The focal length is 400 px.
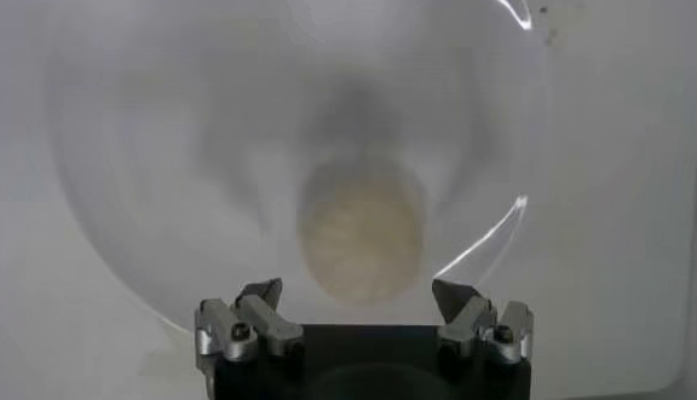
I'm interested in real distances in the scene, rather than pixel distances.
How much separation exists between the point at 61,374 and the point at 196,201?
0.145 meters

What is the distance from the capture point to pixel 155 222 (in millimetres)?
256

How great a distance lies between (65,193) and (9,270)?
0.060m

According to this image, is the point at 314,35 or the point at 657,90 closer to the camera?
the point at 314,35

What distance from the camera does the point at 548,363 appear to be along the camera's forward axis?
32.4 cm

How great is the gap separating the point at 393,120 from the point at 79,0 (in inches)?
8.21

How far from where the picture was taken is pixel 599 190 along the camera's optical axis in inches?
12.43

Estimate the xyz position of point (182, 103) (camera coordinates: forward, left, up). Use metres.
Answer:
(0.252, 0.108, 0.063)

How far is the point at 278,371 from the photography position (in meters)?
0.138

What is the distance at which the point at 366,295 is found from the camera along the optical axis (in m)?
0.285

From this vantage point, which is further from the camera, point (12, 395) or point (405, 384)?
point (12, 395)

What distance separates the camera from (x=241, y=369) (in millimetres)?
138

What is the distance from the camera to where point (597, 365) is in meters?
0.333

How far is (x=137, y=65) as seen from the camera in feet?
0.797

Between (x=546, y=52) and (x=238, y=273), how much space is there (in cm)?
27.6

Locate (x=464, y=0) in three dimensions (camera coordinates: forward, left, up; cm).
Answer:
(26.9, -7.9, 13.7)

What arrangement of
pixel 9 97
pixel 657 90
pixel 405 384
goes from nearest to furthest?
pixel 405 384, pixel 9 97, pixel 657 90

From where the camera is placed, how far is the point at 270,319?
0.159 meters

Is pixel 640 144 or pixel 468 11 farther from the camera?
pixel 640 144

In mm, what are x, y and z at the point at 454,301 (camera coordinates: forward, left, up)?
(191, -51, -49)

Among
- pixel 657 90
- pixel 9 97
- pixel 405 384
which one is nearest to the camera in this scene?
pixel 405 384

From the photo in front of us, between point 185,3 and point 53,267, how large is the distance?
190mm

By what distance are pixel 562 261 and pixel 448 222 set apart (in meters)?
0.103
